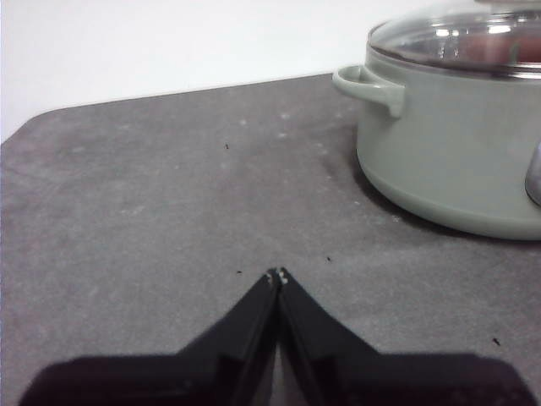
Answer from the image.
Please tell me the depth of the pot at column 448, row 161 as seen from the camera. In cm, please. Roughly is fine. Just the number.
28
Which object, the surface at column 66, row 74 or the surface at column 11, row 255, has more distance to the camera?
surface at column 66, row 74
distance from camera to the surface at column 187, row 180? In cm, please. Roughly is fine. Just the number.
45
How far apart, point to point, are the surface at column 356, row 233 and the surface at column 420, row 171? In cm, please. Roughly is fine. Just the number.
8
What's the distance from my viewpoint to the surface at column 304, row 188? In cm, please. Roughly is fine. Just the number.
41
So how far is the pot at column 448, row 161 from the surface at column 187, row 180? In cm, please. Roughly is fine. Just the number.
28
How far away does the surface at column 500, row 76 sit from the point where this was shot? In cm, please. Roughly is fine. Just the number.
24
